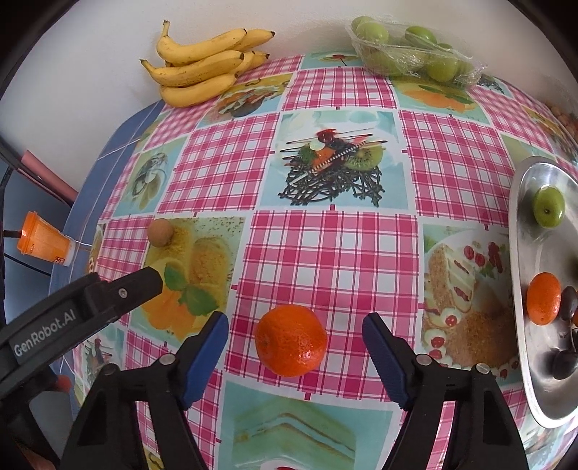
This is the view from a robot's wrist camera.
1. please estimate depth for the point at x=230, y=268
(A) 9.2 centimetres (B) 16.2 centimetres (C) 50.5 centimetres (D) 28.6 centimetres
B
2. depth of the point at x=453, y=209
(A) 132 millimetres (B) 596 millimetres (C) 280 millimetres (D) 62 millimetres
A
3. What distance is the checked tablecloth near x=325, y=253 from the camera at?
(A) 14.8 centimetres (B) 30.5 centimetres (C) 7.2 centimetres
A
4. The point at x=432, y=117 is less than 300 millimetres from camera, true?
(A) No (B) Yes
B
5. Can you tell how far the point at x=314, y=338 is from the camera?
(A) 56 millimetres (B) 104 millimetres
B
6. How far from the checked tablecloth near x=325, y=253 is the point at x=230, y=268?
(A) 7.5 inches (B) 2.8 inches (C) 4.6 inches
B
